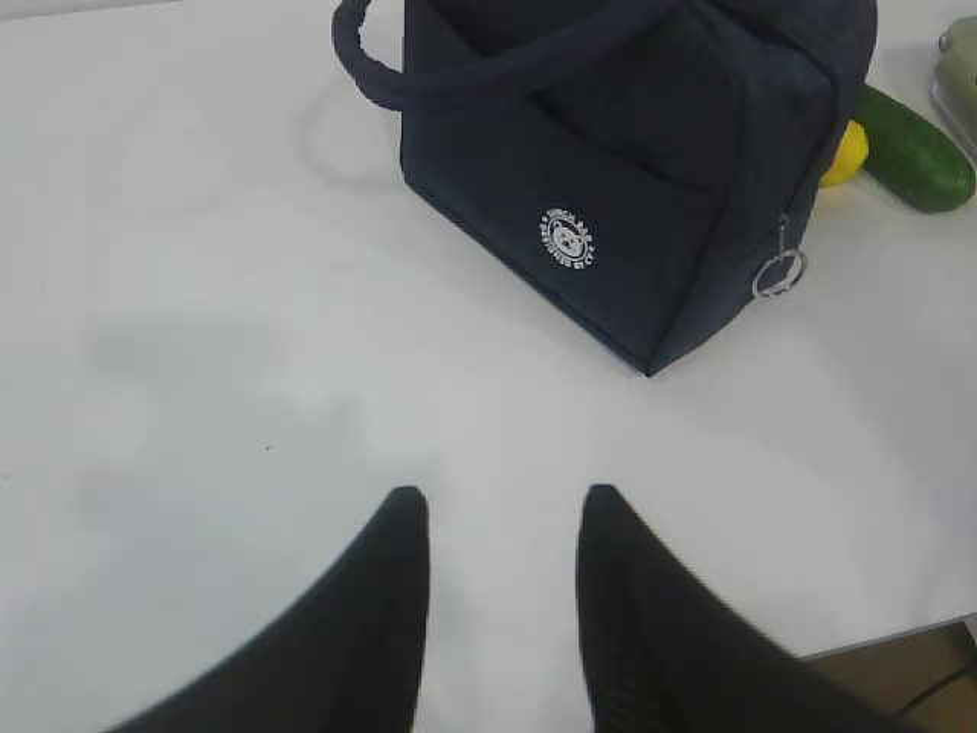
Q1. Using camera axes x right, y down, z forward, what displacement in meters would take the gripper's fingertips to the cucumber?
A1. (0.254, -0.148, 0.335)

